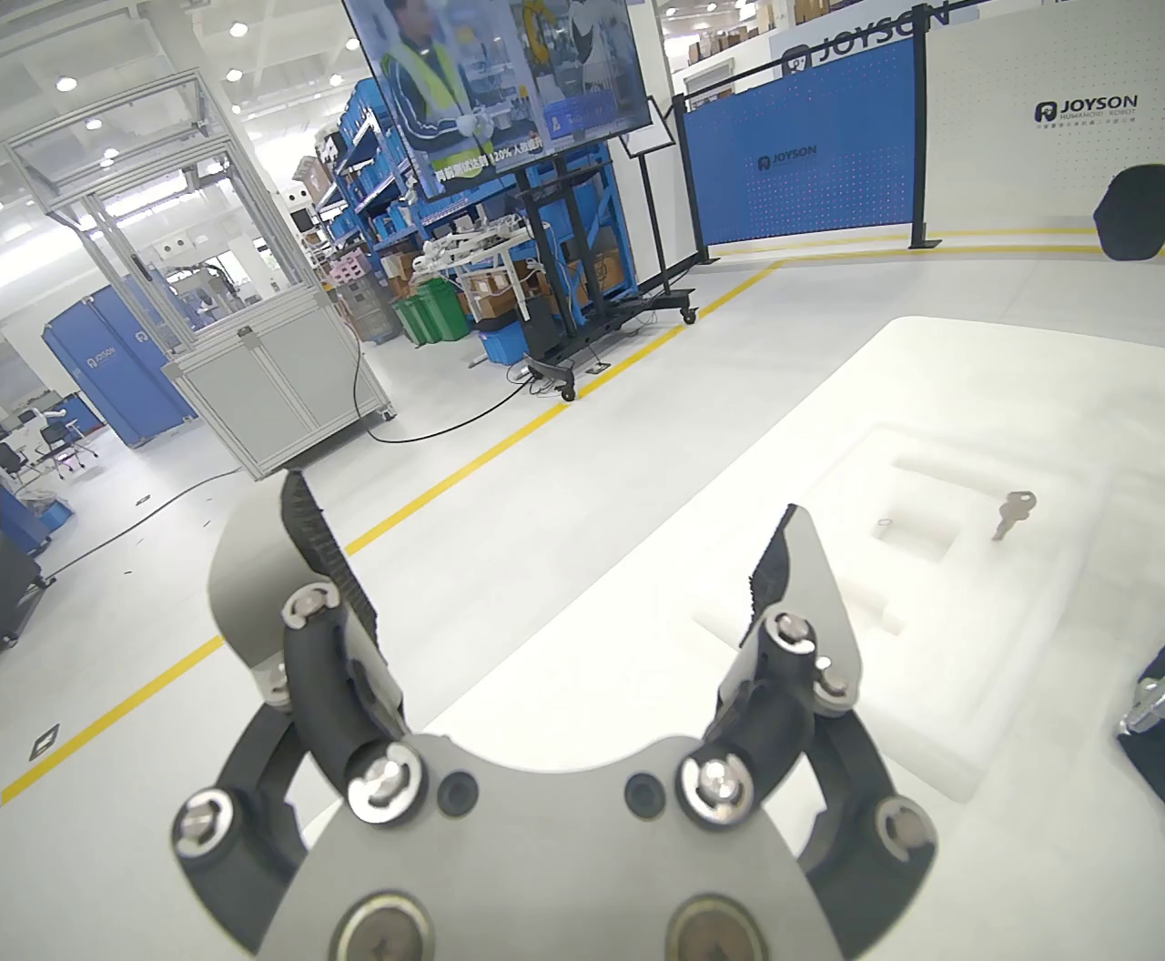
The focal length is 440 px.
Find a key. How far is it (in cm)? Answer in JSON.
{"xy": [1011, 512], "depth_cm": 28.7}
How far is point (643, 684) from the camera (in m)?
0.337
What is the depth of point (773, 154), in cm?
278.5
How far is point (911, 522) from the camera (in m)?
0.346
